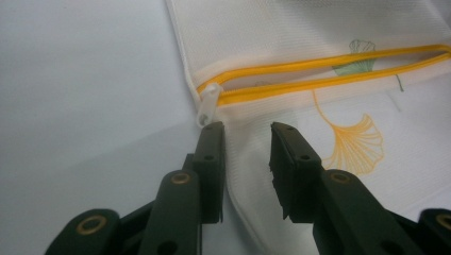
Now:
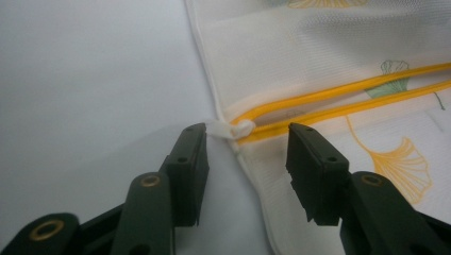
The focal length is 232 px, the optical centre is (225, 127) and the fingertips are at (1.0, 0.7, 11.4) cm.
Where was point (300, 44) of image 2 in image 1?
[272, 12]
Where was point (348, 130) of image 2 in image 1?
[313, 103]
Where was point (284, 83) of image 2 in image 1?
[254, 53]
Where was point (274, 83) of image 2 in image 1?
[245, 53]
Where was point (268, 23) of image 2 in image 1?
out of view
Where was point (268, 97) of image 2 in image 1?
[238, 66]
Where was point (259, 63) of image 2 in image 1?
[230, 32]
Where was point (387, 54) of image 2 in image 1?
[355, 33]
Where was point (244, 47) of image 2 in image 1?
[216, 15]
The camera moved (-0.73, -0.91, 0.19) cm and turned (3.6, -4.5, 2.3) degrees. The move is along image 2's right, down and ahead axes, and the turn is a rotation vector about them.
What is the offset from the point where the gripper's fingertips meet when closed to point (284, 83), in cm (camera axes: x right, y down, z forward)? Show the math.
Same point in image 1: (254, 53)
Lens distortion: small
With the camera's turn undone = (254, 53) rotated by (-3.6, 4.5, -2.3) degrees = (269, 67)
Parallax in y = 67 - 83 = -16 px
Pixels from centre = 67 - 127 = -60 px
Depth = (focal length * move down - pixels from centre * move ahead) / parallax = (232 * (-0.91) - (-60) * 0.19) / (-16) = (-211.12 - (-11.4)) / (-16) = -199.72 / (-16) = 12.5 cm
Right of the camera = (x - centre x) * depth / focal length = (284 - 225) * 12.5 / 232 = 3.2 cm
Down from the camera = (y - centre y) * depth / focal length = (83 - 127) * 12.5 / 232 = -2.4 cm
Offset = (right, down, depth) - fingertips = (3.2, -2.4, 12.5) - (1.0, 0.7, 11.4) = (2.2, -3.1, 1.1) cm
Would the fingertips close on that exact spot? no
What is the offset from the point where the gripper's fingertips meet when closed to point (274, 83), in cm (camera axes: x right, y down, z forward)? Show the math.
Same point in image 1: (245, 53)
Lens distortion: small
With the camera's turn undone = (245, 53) rotated by (-3.6, 4.5, -2.3) degrees = (260, 67)
Parallax in y = 67 - 83 = -16 px
Pixels from centre = 67 - 127 = -60 px
Depth = (focal length * move down - pixels from centre * move ahead) / parallax = (232 * (-0.91) - (-60) * 0.19) / (-16) = (-211.12 - (-11.4)) / (-16) = -199.72 / (-16) = 12.5 cm
Right of the camera = (x - centre x) * depth / focal length = (274 - 225) * 12.5 / 232 = 2.6 cm
Down from the camera = (y - centre y) * depth / focal length = (83 - 127) * 12.5 / 232 = -2.4 cm
Offset = (right, down, depth) - fingertips = (2.6, -2.4, 12.5) - (1.0, 0.7, 11.4) = (1.6, -3.1, 1.1) cm
Would the fingertips close on that exact spot? no
